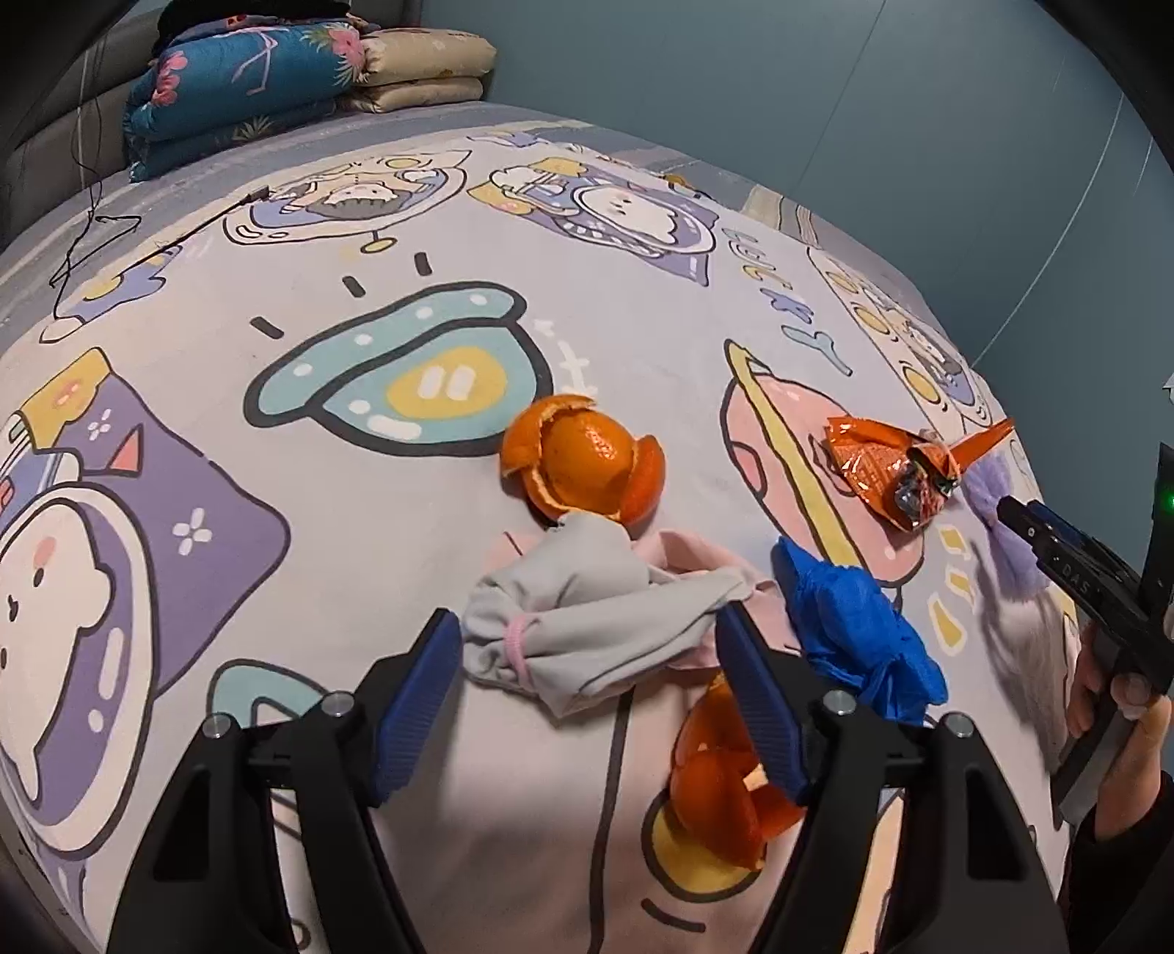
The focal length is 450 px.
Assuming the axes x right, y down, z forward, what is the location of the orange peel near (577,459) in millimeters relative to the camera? -4, -14, 164
